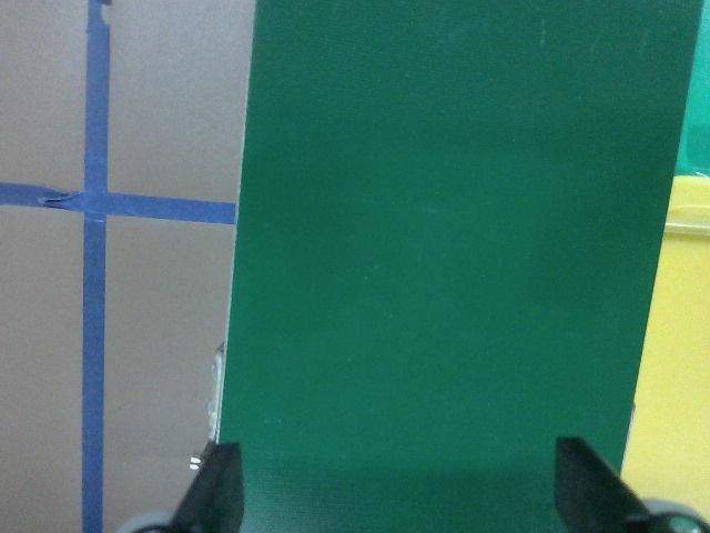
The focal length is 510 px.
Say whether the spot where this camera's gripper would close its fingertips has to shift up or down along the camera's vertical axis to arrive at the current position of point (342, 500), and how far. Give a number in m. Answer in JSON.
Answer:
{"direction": "down", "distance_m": 0.028}

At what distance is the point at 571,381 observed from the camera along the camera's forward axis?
188 mm

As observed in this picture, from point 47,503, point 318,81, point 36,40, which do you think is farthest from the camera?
point 47,503

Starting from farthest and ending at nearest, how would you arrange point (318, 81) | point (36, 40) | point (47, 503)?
1. point (47, 503)
2. point (36, 40)
3. point (318, 81)

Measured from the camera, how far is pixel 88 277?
0.242m

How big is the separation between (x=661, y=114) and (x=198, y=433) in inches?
9.55

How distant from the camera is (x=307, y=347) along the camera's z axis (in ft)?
0.592

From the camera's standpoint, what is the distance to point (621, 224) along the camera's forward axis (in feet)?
0.596

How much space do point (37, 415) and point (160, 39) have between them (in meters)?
0.189

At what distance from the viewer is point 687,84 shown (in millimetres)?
177

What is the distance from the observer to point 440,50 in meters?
0.173

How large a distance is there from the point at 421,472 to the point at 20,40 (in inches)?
9.94

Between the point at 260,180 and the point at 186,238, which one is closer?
the point at 260,180

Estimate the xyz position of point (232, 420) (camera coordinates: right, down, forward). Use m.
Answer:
(-0.046, 0.055, 0.181)

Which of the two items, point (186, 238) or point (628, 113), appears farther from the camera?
point (186, 238)

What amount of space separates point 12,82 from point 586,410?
0.280 meters

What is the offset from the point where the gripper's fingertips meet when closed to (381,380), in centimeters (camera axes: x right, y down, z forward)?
(-0.4, -1.8, 2.5)

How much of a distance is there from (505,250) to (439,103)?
5.6 cm

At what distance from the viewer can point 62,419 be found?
24.9 cm

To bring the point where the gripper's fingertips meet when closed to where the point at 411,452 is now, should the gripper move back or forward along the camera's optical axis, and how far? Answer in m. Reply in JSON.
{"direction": "forward", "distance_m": 0.029}

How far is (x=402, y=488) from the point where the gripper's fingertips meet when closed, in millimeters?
39

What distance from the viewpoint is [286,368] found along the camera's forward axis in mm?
181

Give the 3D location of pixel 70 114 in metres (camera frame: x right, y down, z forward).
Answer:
(-0.133, -0.068, 0.233)

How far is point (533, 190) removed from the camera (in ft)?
0.589

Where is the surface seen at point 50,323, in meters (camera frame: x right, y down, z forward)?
(-0.148, 0.029, 0.244)

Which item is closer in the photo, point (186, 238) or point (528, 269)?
point (528, 269)

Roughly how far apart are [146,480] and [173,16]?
0.222 m
